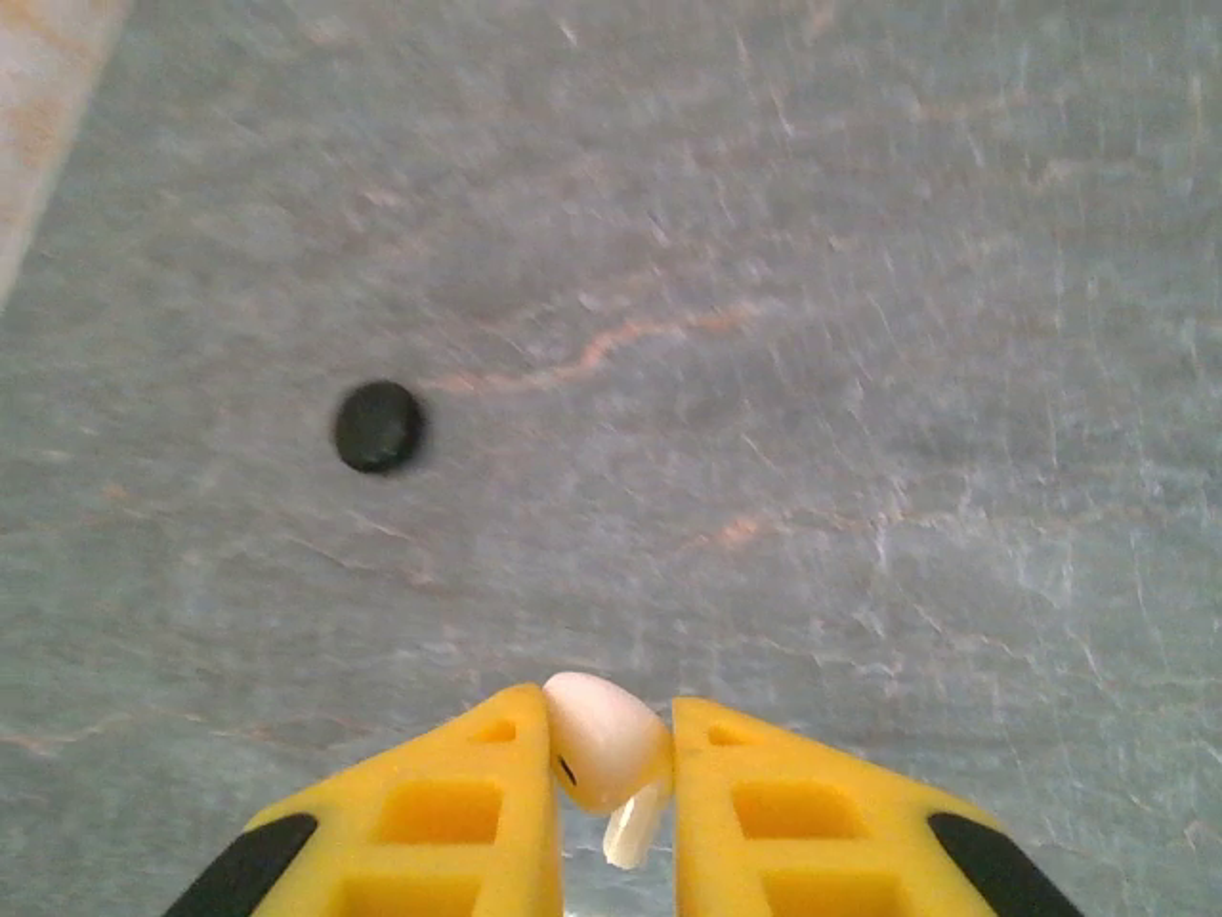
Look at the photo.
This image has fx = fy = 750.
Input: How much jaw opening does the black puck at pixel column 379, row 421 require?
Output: About 4.8 centimetres
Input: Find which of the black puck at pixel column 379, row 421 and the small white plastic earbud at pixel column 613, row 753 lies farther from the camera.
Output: The black puck
